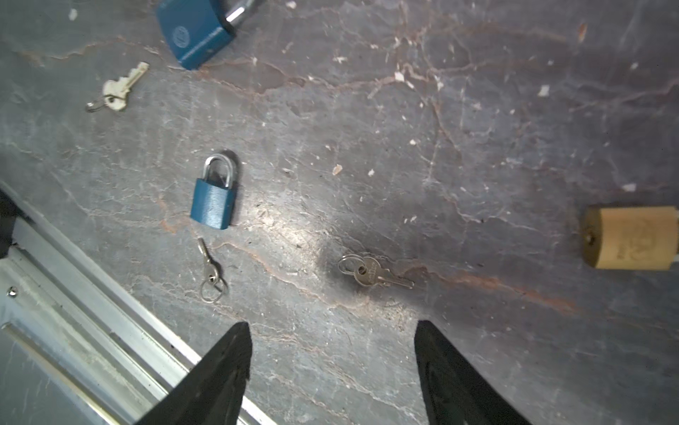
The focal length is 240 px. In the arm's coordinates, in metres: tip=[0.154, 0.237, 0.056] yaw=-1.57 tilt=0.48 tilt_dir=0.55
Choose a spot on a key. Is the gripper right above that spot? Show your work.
Key: at (375, 273)
Going straight down, the gripper lands at: (351, 291)
Gap right in the image ≈ 0.013 m
Gap up in the image ≈ 0.010 m
Image right, in the arm's axes = (cos(yaw), sin(yaw)) = (cos(-1.57), sin(-1.57)) = (0.001, -1.000)
Image up, in the arm's axes = (-sin(yaw), cos(yaw)) = (1.000, 0.001)
Move = gap right × image right + gap up × image up = 0.013 × (0.001, -1.000) + 0.010 × (1.000, 0.001) = (0.010, -0.013) m
Target = tip + move = (0.154, 0.237) + (0.010, -0.013) = (0.164, 0.224) m
Length of the move = √(0.010² + (-0.013)²) = 0.016 m
Lined up (within 0.02 m)? 0.016 < 0.02, so yes
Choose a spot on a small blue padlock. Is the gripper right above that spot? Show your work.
Small blue padlock: at (215, 195)
Going straight down, the gripper lands at: (351, 291)
Gap right in the image ≈ -0.082 m
Gap up in the image ≈ 0.052 m
Image right, in the arm's axes = (cos(yaw), sin(yaw)) = (cos(-1.57), sin(-1.57)) = (0.001, -1.000)
Image up, in the arm's axes = (-sin(yaw), cos(yaw)) = (1.000, 0.001)
Move = gap right × image right + gap up × image up = -0.082 × (0.001, -1.000) + 0.052 × (1.000, 0.001) = (0.052, 0.082) m
Target = tip + move = (0.154, 0.237) + (0.052, 0.082) = (0.206, 0.319) m
Length of the move = √(0.052² + 0.082²) = 0.097 m
Lined up (within 0.02 m)? 0.097 ≥ 0.02, so no
